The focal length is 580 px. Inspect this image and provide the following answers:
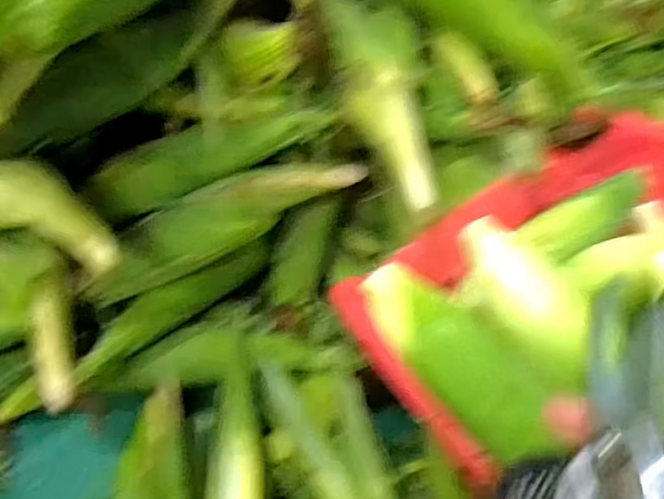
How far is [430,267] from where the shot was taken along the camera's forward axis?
541mm

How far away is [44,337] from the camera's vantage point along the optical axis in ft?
1.694

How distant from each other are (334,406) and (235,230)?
0.622ft

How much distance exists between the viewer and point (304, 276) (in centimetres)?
62.8

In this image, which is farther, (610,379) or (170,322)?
(170,322)

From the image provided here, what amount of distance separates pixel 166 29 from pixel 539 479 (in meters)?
0.436

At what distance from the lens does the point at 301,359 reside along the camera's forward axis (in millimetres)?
575

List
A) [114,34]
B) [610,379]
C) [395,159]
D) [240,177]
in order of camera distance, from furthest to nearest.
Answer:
[240,177]
[395,159]
[114,34]
[610,379]

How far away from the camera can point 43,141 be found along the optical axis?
451mm

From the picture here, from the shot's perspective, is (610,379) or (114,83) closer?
(610,379)

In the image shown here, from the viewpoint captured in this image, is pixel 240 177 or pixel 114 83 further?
pixel 240 177

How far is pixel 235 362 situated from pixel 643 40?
0.680 metres

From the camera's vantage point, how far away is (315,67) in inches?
20.04

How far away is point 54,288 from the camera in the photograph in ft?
1.712

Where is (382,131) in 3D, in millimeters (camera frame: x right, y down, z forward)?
(43, -102, 494)

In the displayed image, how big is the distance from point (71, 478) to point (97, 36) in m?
0.459

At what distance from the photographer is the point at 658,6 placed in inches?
30.34

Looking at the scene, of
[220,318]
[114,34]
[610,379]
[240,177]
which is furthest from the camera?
[220,318]

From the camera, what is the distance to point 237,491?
0.497 m

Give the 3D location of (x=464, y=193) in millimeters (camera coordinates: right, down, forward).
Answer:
(141, -60, 623)

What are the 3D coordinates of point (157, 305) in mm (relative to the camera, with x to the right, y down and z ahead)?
(-172, 54, 560)

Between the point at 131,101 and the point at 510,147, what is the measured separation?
35.8 centimetres

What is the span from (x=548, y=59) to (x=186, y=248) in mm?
406
